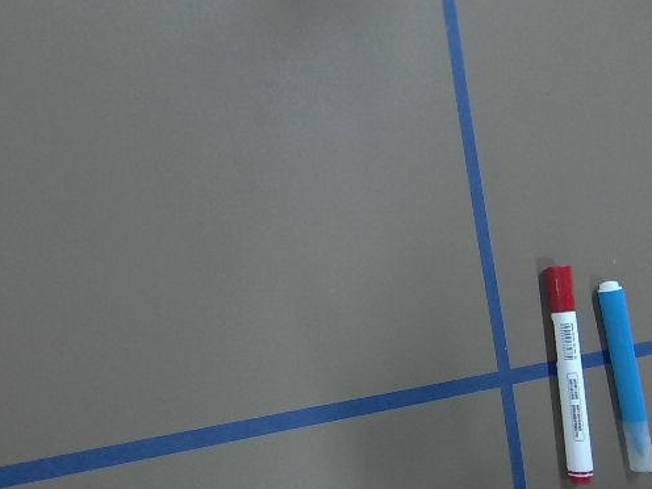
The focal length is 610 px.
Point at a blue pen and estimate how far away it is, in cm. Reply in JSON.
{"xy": [611, 295], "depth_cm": 41.6}
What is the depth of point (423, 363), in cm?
37.2
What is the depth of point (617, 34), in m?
0.449
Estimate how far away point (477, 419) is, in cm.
38.4
